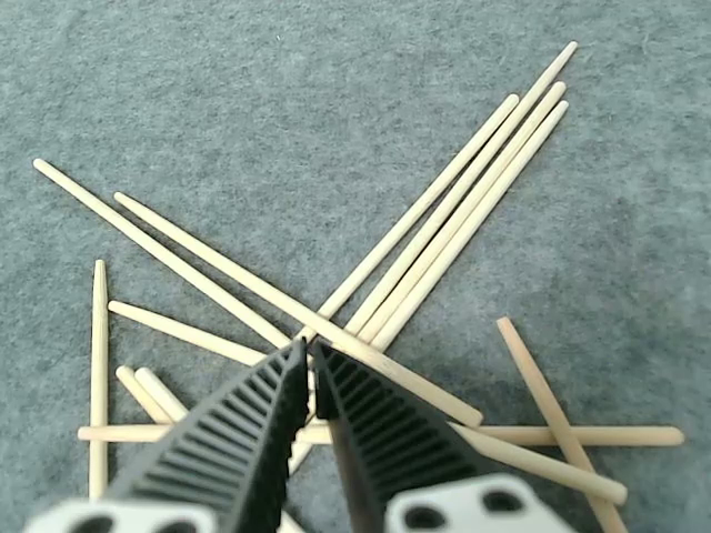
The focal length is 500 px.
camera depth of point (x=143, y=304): 7.3 inches.
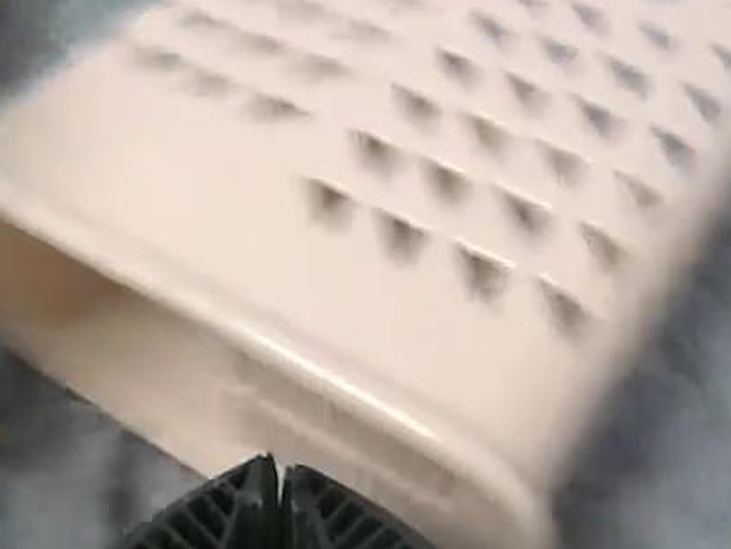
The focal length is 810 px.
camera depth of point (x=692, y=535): 6.9 inches.
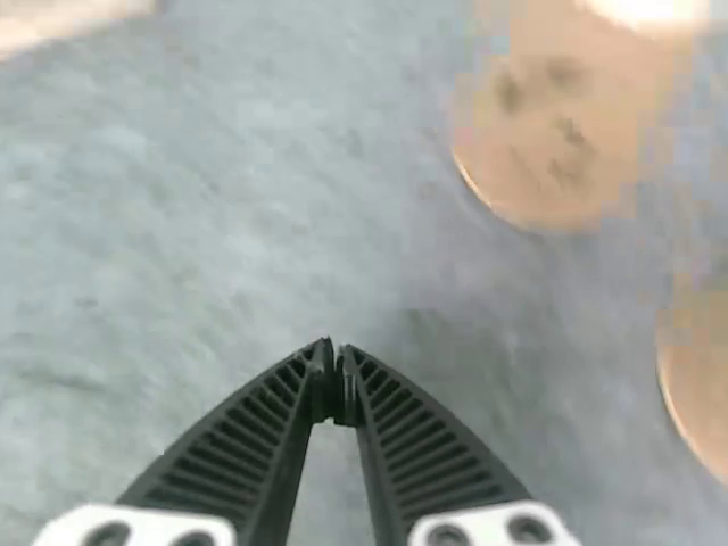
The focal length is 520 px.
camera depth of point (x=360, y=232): 8.3 inches.
